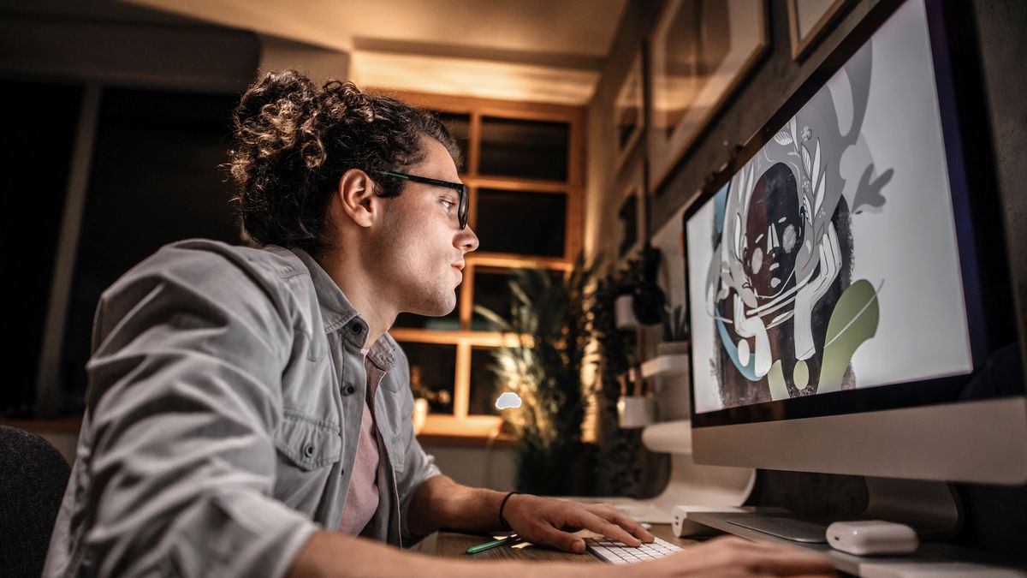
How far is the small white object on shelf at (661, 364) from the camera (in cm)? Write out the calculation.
Edge pixels: (640, 368), (688, 362)
Real span ≈ 13.6 cm
Span in the image = √((688 − 640)² + (368 − 362)²) = 48 px
Focal length ≈ 630 px
Distance from the camera = focal length × real span ÷ span in the image = 630 × 13.6 ÷ 48 = 178.5 cm
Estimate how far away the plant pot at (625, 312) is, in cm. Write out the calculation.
Edge pixels: (627, 294), (627, 329)
Real span ≈ 13.0 cm
Span in the image = 329 − 294 = 35 px
Distance from the camera = focal length × real span ÷ span in the image = 630 × 13.0 ÷ 35 = 234.0 cm
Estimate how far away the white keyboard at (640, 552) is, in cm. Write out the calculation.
Edge pixels: (587, 550), (683, 550)
Real span ≈ 13.7 cm
Span in the image = 683 − 587 = 96 px
Distance from the camera = focal length × real span ÷ span in the image = 630 × 13.7 ÷ 96 = 89.9 cm
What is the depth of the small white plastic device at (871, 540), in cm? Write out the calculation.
Edge pixels: (826, 539), (918, 536)
Real span ≈ 9.8 cm
Span in the image = √((918 − 826)² + (539 − 536)²) = 92 px
Distance from the camera = focal length × real span ÷ span in the image = 630 × 9.8 ÷ 92 = 67.1 cm
